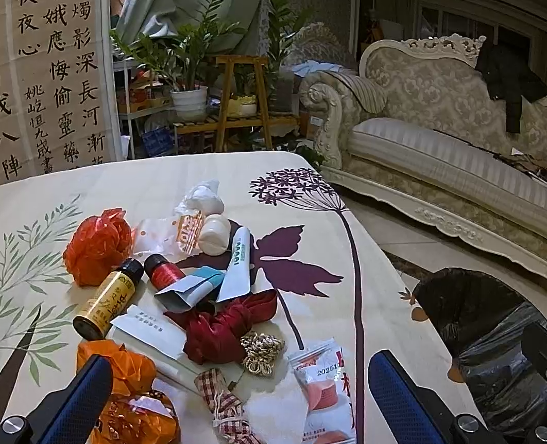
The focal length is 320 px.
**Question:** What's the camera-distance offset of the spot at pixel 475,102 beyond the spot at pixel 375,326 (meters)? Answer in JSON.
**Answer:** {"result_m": 1.404}

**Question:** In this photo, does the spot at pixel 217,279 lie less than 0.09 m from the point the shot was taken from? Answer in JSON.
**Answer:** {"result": false}

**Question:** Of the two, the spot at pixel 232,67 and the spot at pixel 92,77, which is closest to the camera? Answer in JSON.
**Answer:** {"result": "spot at pixel 92,77"}

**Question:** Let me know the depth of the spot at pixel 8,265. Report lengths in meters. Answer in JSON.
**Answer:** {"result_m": 0.229}

